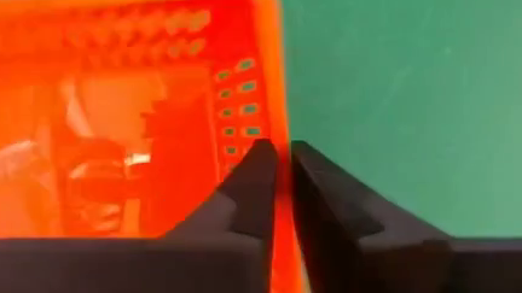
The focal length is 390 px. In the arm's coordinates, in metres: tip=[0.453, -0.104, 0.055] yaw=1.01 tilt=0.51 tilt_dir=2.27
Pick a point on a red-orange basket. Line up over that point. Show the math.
Red-orange basket: pixel (13, 71)
Going straight down, the gripper lands at: (248, 157)
Error right in the picture ~ -0.087 m
Error up in the picture ~ 0.032 m
Picture right, in the arm's axes = (cos(yaw), sin(yaw)) = (cos(1.01), sin(1.01)) = (0.532, 0.847)
Picture up, in the arm's axes = (-sin(yaw), cos(yaw)) = (-0.847, 0.532)
Move = error right * picture right + error up * picture up = -0.087 * (0.532, 0.847) + 0.032 * (-0.847, 0.532) = (-0.073, -0.057) m
Goal = tip + move = (0.453, -0.104) + (-0.073, -0.057) = (0.380, -0.161) m
Distance to move = sqrt((-0.073)**2 + (-0.057)**2) = 0.093 m
Lined up already (within 0.02 m)? 0.093 >= 0.02, so no
